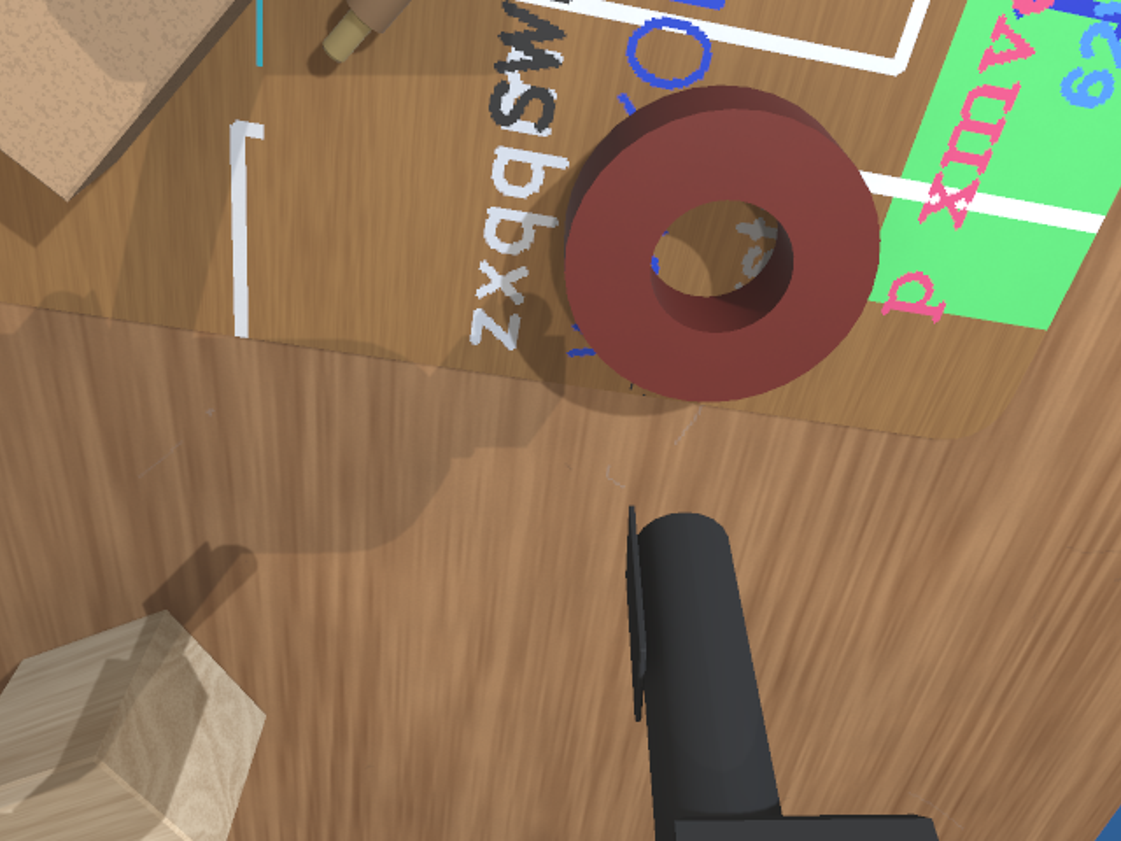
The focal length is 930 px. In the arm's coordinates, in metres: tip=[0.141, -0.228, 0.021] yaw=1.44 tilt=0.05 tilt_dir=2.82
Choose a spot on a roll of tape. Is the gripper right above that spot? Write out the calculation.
Roll of tape: pixel (690, 170)
Where the gripper would land: (411, 198)
Gap right in the picture ≈ 0.062 m
Gap up in the picture ≈ 0.013 m
Picture right, in the arm's axes = (cos(yaw), sin(yaw)) = (cos(1.44), sin(1.44)) = (0.130, 0.991)
Picture up, in the arm's axes = (-sin(yaw), cos(yaw)) = (-0.991, 0.130)
Move = gap right × picture right + gap up × picture up = 0.062 × (0.130, 0.991) + 0.013 × (-0.991, 0.130) = (-0.005, 0.063) m
New position = tip + move = (0.141, -0.228) + (-0.005, 0.063) = (0.136, -0.165) m
Length of the move = √((-0.005)² + 0.063²) = 0.063 m
Lined up (within 0.02 m)? 0.063 ≥ 0.02, so no
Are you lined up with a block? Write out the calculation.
Block: pixel (109, 745)
Where the gripper would land: (411, 198)
Gap right in the picture ≈ -0.086 m
Gap up in the picture ≈ -0.132 m
Picture right, in the arm's axes = (cos(yaw), sin(yaw)) = (cos(1.44), sin(1.44)) = (0.130, 0.991)
Picture up, in the arm's axes = (-sin(yaw), cos(yaw)) = (-0.991, 0.130)
Move = gap right × picture right + gap up × picture up = -0.086 × (0.130, 0.991) + (-0.132) × (-0.991, 0.130) = (0.120, -0.102) m
New position = tip + move = (0.141, -0.228) + (0.120, -0.102) = (0.261, -0.330) m
Length of the move = √(0.120² + (-0.102)²) = 0.157 m
Lined up (within 0.02 m)? 0.157 ≥ 0.02, so no
